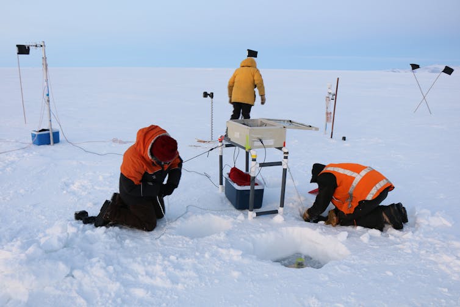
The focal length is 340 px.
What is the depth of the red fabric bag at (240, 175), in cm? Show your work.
Endpoints: (228, 173), (250, 184)
Physical size: about 28.6 cm
Size in pixels = sqrt((250 - 228)^2 + (184 - 173)^2) = 25 px
Depth = focal length * physical size / size in pixels = 340 * 28.6 / 25 = 389.0 cm
